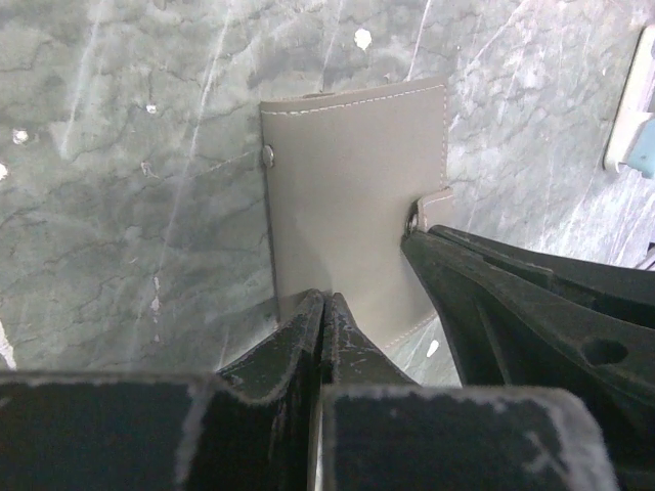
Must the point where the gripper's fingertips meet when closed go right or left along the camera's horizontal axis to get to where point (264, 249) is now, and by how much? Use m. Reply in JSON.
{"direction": "left", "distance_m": 0.020}

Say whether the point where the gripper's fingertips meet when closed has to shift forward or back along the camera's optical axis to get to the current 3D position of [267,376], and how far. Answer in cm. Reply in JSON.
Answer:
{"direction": "back", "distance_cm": 7.1}

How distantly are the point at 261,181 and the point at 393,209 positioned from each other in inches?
1.91

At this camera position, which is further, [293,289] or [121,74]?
[293,289]

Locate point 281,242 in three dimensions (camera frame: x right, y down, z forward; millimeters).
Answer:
(-14, -1, 141)

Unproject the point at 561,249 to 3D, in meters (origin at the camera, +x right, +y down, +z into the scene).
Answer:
(0.175, 0.003, 0.322)

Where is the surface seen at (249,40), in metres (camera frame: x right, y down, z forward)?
(-0.022, -0.057, 0.123)

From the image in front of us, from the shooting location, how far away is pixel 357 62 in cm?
15.0

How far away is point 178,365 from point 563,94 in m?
0.253

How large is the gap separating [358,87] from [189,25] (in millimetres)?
61

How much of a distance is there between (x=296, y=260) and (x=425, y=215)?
0.167 feet

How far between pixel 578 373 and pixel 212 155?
10.9 centimetres

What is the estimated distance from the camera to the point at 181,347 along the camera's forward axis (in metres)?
0.137

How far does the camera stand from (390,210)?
157mm

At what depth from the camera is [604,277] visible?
0.116 m

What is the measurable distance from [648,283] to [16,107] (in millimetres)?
153

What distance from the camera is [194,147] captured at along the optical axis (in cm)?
12.2

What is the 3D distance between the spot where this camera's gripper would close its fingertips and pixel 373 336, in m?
0.033

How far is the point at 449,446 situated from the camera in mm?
31

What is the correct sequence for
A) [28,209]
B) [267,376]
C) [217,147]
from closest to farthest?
[267,376], [28,209], [217,147]

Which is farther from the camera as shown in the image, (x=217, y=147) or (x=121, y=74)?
(x=217, y=147)

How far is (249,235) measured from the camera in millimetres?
141

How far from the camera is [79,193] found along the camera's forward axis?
10.7 centimetres

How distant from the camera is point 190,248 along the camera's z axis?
130 millimetres

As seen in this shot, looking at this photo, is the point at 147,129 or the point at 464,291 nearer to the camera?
the point at 147,129

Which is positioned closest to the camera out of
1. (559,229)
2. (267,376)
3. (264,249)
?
(267,376)

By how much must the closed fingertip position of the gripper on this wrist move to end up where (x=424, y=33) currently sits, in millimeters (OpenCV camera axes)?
(37, -99, 17)
